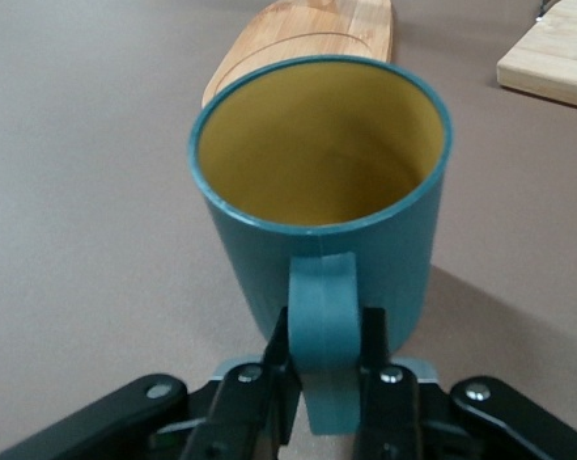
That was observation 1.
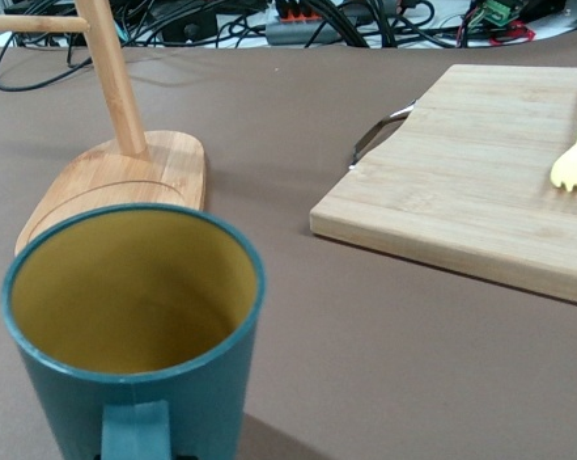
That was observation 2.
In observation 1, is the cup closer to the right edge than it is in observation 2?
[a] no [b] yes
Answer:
b
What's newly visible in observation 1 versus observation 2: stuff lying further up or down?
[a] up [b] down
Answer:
b
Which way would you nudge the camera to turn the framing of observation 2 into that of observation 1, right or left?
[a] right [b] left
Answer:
b
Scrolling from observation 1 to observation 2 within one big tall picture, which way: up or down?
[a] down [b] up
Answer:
b
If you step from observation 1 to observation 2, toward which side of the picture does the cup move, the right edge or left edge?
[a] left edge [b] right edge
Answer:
a
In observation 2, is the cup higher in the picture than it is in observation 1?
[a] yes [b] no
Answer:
b
